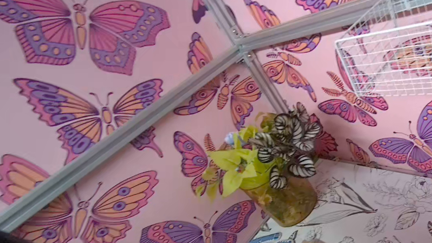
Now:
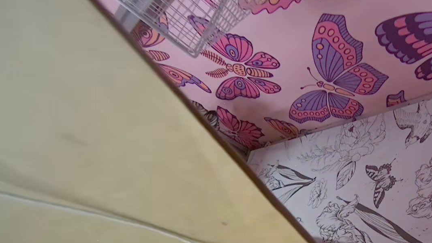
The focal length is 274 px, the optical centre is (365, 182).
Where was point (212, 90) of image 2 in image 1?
[318, 101]
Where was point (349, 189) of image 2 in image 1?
[407, 234]
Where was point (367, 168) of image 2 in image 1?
[429, 224]
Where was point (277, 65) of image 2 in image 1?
[385, 108]
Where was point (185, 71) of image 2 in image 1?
[306, 79]
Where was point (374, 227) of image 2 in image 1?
out of view
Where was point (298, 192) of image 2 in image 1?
[357, 215]
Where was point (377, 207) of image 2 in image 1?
out of view
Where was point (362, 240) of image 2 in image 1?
out of view
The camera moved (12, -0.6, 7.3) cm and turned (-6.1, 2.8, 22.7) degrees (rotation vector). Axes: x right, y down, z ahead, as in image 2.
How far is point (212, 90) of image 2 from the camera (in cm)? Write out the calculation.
Match in image 1: (318, 101)
Lens distortion: small, but non-square pixels can throw off triangulation
Estimated depth ≈ 68.8 cm
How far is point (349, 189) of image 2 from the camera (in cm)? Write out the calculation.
Match in image 1: (407, 234)
Lens distortion: small
Without the rotation = (407, 234) rotated by (6.1, -2.8, -22.7) degrees = (404, 188)
Shift in x = 404 - 349 = 55 px
Pixels from centre = 404 - 365 = 39 px
Depth = (focal length · move right - pixels from centre · move ahead) / shift = (274 · 12 - 39 · 7.3) / 55 = (3288 - 284.7) / 55 = 3003.3 / 55 = 54.6 cm
